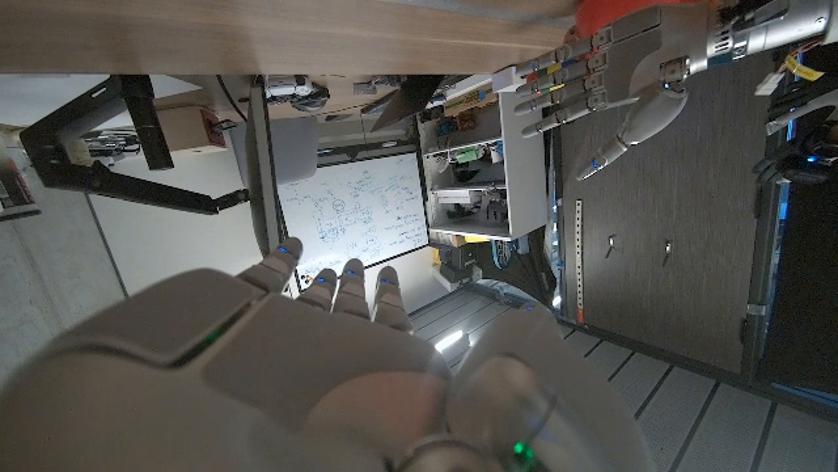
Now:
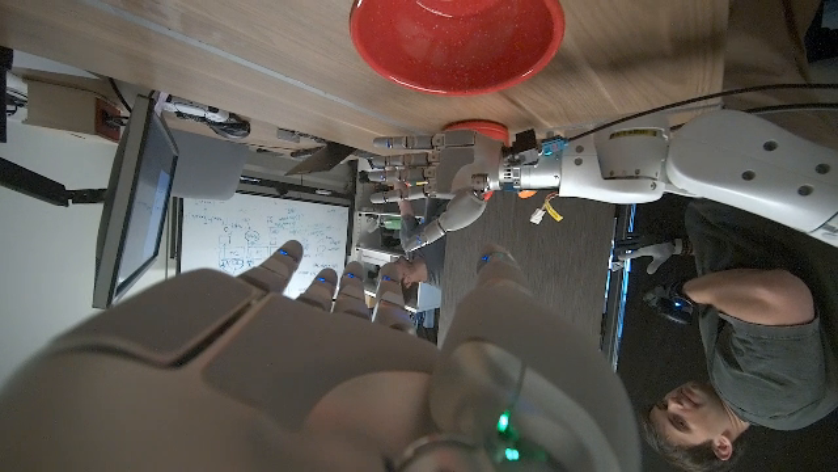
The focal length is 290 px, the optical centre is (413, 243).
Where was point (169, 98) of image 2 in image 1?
[268, 83]
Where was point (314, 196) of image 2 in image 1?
[382, 150]
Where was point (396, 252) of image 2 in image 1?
[473, 185]
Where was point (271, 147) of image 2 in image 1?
[343, 109]
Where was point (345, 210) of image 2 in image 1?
[412, 156]
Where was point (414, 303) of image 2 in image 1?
[505, 232]
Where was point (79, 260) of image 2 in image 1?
[218, 259]
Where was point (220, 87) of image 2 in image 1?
[328, 43]
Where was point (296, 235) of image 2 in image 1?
[374, 194]
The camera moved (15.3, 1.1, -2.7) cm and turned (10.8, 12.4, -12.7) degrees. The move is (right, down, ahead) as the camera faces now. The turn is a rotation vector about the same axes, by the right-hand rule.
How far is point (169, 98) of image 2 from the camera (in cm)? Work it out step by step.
In image 1: (268, 83)
Lens distortion: small, but non-square pixels can throw off triangulation
Depth by eye: about 71.8 cm
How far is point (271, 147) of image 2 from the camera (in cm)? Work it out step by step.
In image 1: (343, 109)
Lens distortion: small, but non-square pixels can throw off triangulation
Depth by eye: about 128.9 cm
